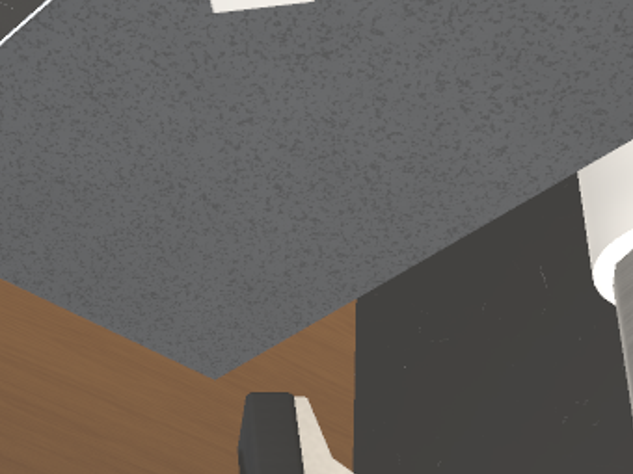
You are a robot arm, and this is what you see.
- Taking depth into account, what's the distance between the spot at pixel <565, 110> and the spot at pixel <488, 344>? A rough figure will do. Answer in a sentence.
- distance from the spot at pixel <565, 110> to the spot at pixel <488, 344> is roughly 268 millimetres
- In terms of depth, which comes first from the camera: the spot at pixel <488, 344> or the spot at pixel <410, 101>? Answer in a sentence.
- In the comparison between the spot at pixel <488, 344> and the spot at pixel <410, 101>, the closer to the camera is the spot at pixel <410, 101>.
- Which object, the spot at pixel <375, 391> or the spot at pixel <375, 17>, has more distance to the camera? Answer in a sentence.
- Between the spot at pixel <375, 17> and the spot at pixel <375, 391>, the one that lies farther from the camera is the spot at pixel <375, 391>.
- Say the depth of the spot at pixel <565, 110>. A rough figure will do. Answer in a sentence.
- The depth at the spot at pixel <565, 110> is 522 millimetres.
